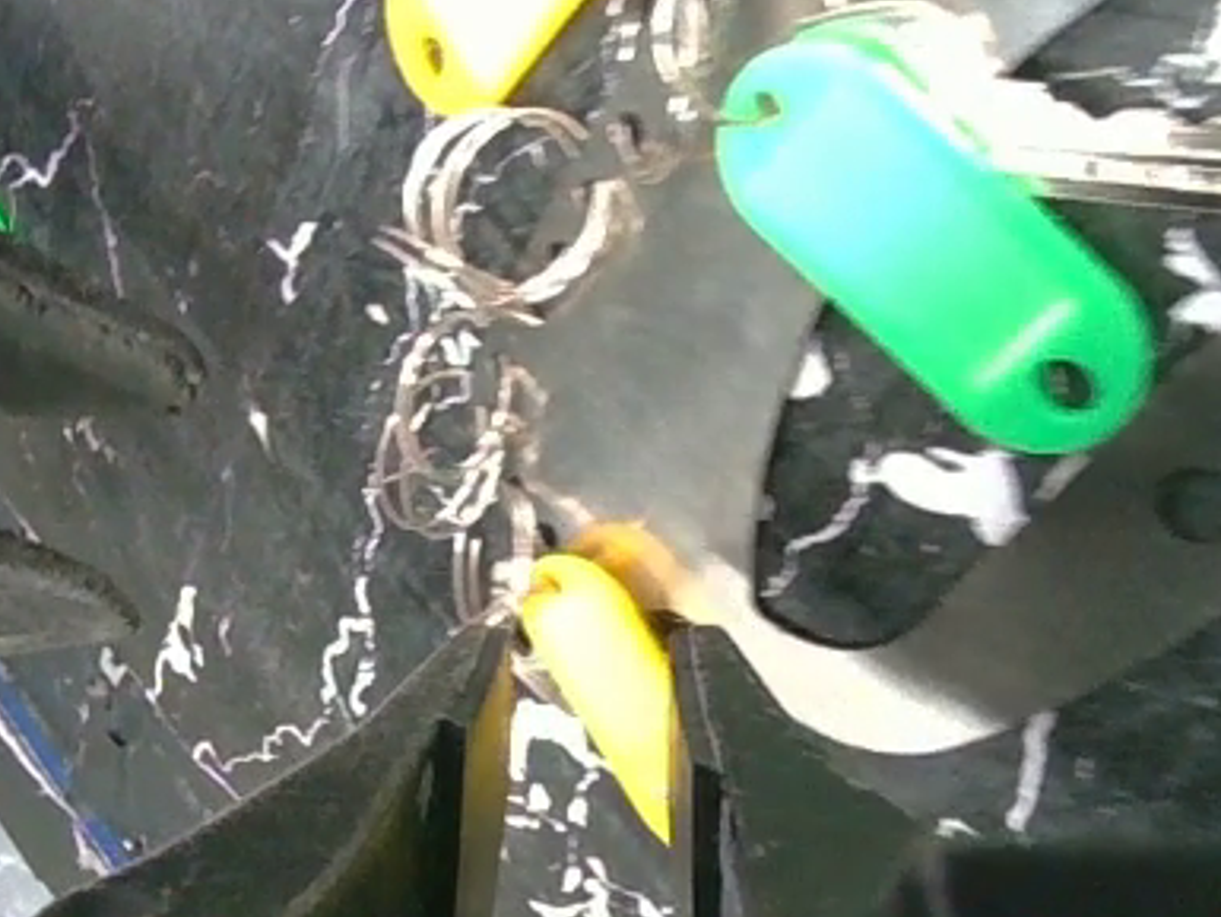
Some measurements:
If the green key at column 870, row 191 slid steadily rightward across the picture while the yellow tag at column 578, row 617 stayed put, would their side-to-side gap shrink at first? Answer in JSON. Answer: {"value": "no"}
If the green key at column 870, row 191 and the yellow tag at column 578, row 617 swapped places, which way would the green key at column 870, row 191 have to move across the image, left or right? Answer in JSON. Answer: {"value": "left"}
